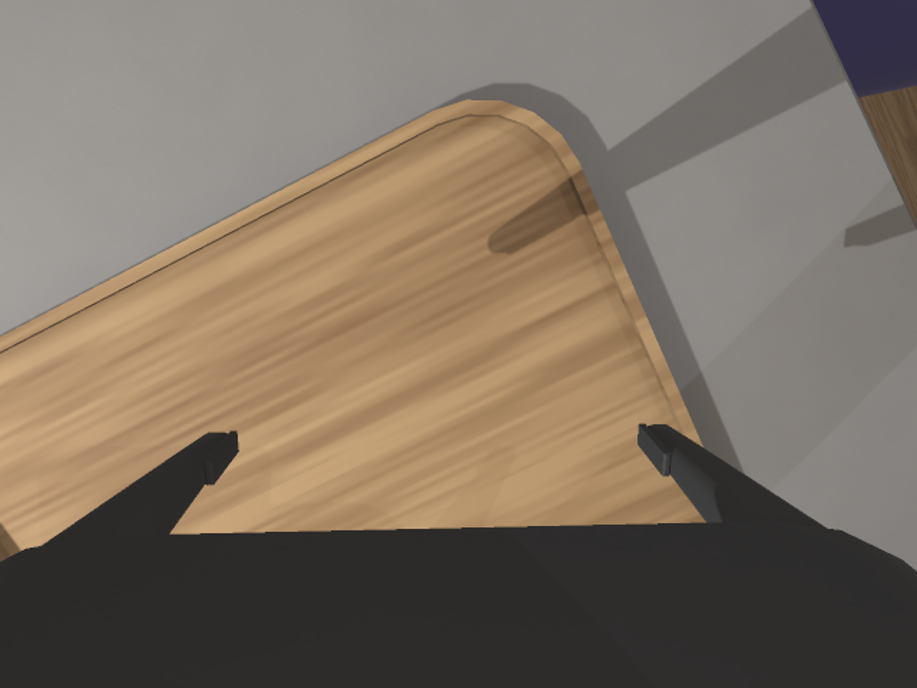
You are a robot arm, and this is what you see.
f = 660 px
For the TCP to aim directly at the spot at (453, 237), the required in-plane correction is 5 mm to the right and 40 mm up.
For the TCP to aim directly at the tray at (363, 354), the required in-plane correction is 25 mm to the left and 1 mm up.
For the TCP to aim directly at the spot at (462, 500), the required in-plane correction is 8 mm to the right and 53 mm down.
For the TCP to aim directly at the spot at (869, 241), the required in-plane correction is 144 mm to the right and 38 mm up.
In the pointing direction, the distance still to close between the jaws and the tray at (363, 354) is 74 mm.
